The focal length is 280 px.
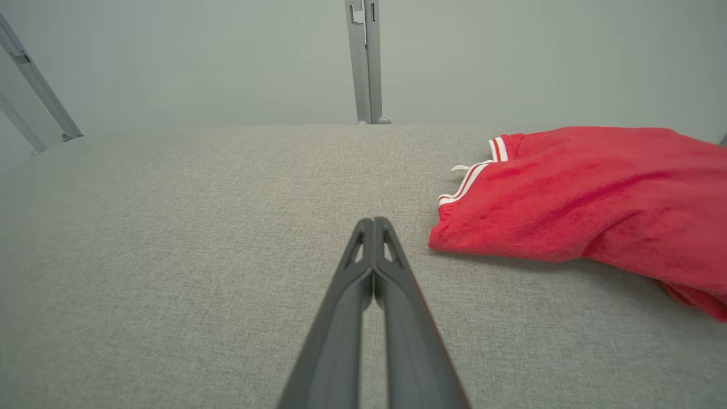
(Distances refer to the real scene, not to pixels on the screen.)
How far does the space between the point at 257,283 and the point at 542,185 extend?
0.731 ft

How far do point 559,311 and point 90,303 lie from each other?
346 mm

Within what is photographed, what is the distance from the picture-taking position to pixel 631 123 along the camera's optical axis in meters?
0.66

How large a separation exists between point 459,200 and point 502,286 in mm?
74

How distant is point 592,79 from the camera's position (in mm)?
617

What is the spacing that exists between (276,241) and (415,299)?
0.19 meters

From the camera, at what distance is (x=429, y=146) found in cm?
35.3

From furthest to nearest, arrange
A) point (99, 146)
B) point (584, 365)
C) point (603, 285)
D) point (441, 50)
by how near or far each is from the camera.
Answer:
point (441, 50), point (99, 146), point (603, 285), point (584, 365)

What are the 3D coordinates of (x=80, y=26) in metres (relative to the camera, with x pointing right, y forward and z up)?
(-0.729, 0.671, 0.452)

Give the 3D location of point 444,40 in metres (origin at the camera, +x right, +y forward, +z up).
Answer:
(0.177, 0.614, 0.359)

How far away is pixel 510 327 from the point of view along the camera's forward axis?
17.6cm

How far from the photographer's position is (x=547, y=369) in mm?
157

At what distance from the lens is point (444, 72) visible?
25.86 inches

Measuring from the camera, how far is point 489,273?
204 millimetres

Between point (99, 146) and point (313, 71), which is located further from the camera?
point (313, 71)

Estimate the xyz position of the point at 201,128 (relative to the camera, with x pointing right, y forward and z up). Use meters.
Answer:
(-0.278, 0.474, 0.126)

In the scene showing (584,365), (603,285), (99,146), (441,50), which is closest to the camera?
(584,365)

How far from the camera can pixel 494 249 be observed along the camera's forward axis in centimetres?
19.8

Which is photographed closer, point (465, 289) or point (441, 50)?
point (465, 289)

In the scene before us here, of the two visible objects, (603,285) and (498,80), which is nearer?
(603,285)

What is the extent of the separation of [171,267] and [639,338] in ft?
1.10

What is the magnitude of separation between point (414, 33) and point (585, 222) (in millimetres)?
584

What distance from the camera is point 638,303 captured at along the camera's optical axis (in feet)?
0.59
